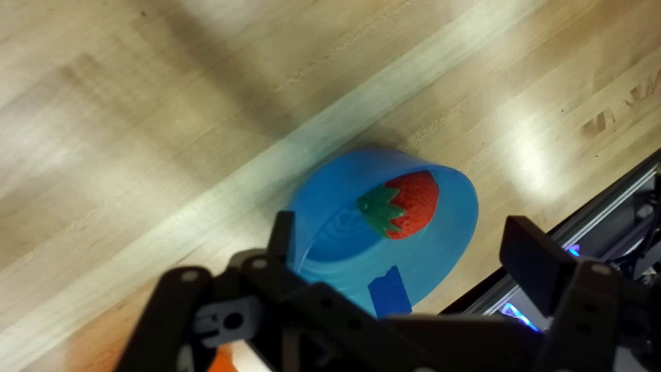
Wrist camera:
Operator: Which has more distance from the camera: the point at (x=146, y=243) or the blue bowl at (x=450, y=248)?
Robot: The blue bowl at (x=450, y=248).
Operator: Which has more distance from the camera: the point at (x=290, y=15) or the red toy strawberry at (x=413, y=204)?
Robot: The red toy strawberry at (x=413, y=204).
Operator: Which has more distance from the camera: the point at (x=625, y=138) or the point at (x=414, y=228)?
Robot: The point at (x=625, y=138).
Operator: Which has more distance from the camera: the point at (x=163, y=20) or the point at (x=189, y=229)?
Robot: The point at (x=189, y=229).
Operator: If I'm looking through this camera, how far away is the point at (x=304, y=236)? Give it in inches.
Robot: 7.2in.
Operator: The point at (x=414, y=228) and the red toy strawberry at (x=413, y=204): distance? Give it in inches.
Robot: 0.6in.
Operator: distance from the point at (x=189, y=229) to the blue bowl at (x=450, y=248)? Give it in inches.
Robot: 6.4in.
